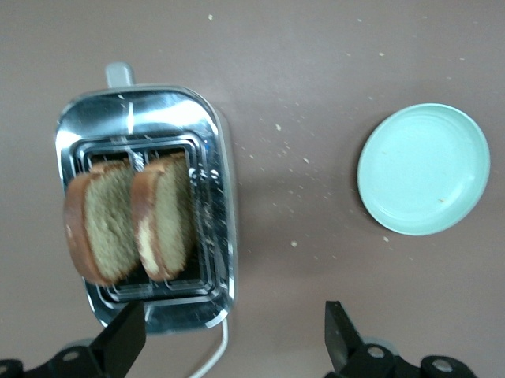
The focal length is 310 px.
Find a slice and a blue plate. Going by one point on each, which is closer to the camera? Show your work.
Slice: pixel (162, 204), depth ≈ 24.6 cm
Blue plate: pixel (423, 167), depth ≈ 47.0 cm
Depths: 24.6 < 47.0
Closer: slice
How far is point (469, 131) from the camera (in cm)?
44.6
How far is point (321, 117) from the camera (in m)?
0.452
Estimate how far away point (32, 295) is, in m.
0.487
